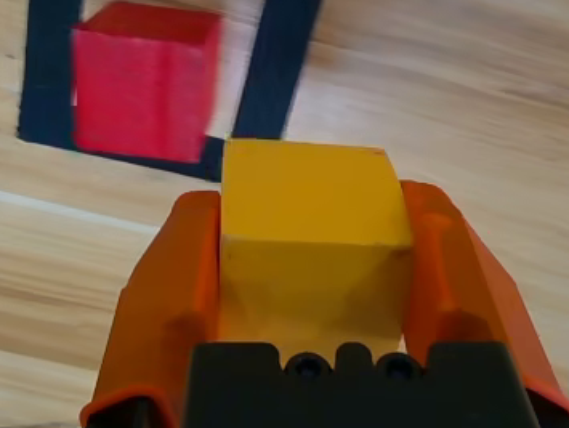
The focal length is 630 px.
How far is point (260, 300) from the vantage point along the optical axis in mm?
131

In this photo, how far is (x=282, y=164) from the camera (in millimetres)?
140

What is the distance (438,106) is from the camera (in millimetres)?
235

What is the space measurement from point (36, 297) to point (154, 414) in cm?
22.0

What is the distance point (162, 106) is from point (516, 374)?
14.6 cm

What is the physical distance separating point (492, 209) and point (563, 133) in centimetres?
4.1

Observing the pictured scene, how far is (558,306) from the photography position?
0.932 feet

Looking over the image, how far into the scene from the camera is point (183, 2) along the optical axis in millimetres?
217

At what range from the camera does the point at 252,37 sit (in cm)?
22.3

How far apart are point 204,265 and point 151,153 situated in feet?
0.332

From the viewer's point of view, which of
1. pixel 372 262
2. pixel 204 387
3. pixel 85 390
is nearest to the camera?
pixel 204 387

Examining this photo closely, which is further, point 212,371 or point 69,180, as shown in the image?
point 69,180

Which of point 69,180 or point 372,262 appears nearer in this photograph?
point 372,262

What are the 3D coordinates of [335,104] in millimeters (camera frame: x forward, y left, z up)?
(236, -19, 41)

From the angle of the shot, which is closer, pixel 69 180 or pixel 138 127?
pixel 138 127

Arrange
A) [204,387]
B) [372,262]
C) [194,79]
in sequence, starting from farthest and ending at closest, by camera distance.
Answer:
[194,79] → [372,262] → [204,387]

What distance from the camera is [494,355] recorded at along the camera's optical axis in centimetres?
8.2

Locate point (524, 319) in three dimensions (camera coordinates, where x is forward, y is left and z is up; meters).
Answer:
(0.105, -0.040, -0.017)

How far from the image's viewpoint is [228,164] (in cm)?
13.9

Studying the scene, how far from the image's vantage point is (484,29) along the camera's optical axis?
0.718ft

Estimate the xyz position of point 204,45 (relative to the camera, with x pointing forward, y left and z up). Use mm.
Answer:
(188, 24, 51)

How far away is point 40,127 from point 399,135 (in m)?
0.141

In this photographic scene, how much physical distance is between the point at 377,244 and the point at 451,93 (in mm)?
127
